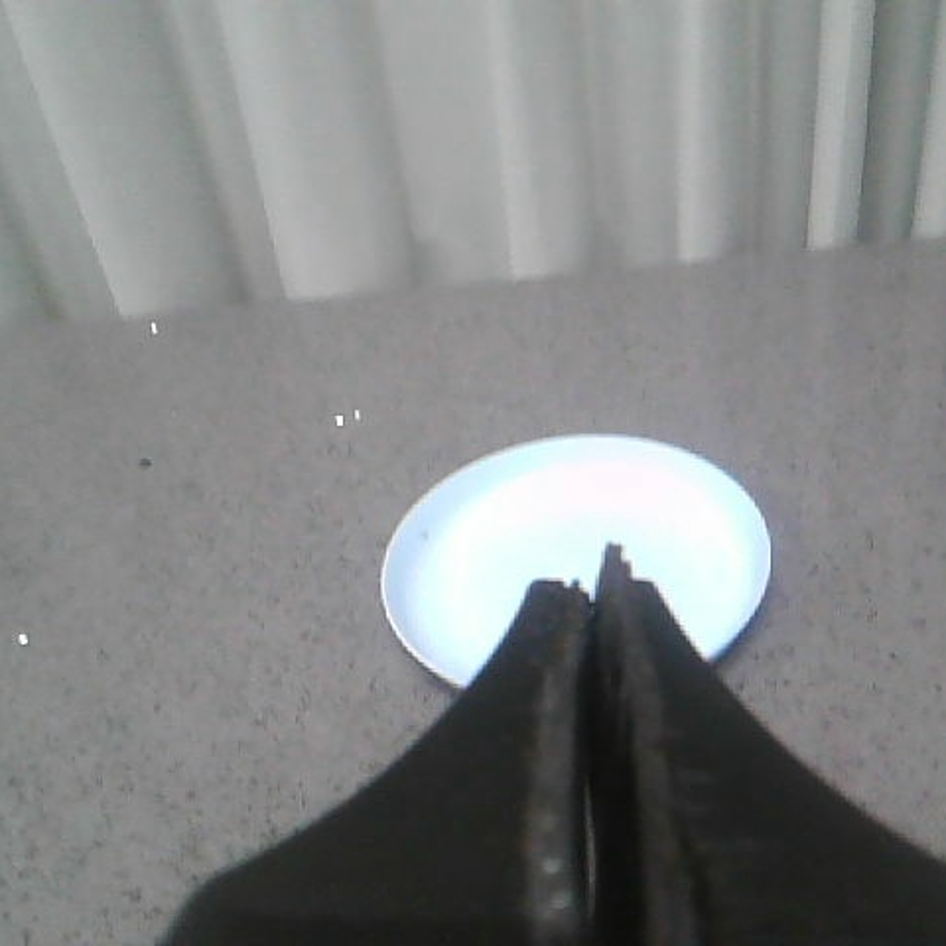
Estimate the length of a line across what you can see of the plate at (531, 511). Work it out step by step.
Actual span ≈ 18.5 cm
Edges: (383, 575), (767, 532)
Span in the image = √((767 − 383)² + (575 − 532)²) = 386 px
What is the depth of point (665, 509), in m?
0.509
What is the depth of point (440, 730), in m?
0.083
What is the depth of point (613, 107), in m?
0.714
